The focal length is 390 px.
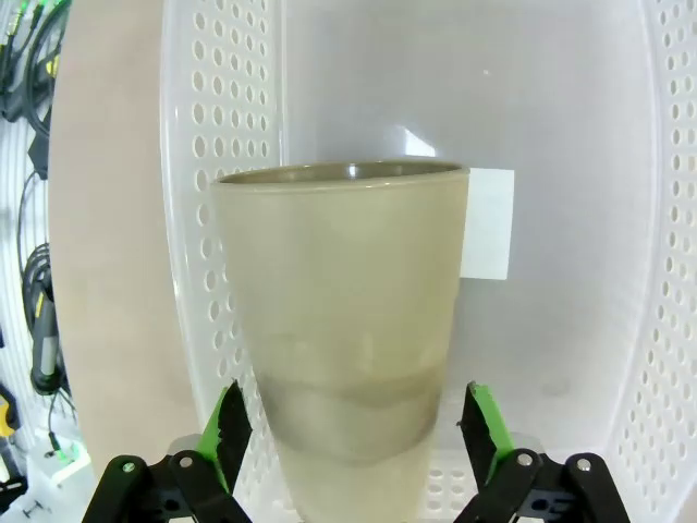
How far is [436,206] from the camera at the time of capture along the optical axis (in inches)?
3.61

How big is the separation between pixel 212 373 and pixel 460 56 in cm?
17.6

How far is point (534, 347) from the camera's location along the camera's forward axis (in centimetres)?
18.2

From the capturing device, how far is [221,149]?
13.8 cm

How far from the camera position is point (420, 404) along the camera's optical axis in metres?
0.124

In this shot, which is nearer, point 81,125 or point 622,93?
point 622,93

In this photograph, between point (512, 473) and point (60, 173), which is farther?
point (60, 173)

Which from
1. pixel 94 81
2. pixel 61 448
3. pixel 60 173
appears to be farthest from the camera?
pixel 61 448

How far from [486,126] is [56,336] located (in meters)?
0.526

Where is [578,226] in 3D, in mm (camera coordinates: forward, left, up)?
(166, -109, 24)

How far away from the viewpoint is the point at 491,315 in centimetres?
18.4

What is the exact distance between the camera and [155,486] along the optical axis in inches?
3.29

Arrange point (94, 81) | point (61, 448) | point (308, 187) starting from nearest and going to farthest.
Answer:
point (308, 187) < point (94, 81) < point (61, 448)

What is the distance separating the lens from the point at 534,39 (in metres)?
0.151

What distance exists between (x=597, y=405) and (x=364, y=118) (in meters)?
0.194

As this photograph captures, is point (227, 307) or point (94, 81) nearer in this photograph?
point (227, 307)

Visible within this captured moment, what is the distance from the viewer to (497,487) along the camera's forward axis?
0.080 m

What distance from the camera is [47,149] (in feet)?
1.247

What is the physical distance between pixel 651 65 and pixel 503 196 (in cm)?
11.3

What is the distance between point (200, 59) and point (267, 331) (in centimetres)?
9.6

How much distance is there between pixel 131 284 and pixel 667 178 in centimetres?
31.4

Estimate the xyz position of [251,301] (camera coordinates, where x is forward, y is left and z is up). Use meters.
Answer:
(0.104, 0.026, -0.007)

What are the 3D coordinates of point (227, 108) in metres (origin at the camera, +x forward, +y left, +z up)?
(0.139, 0.047, 0.065)
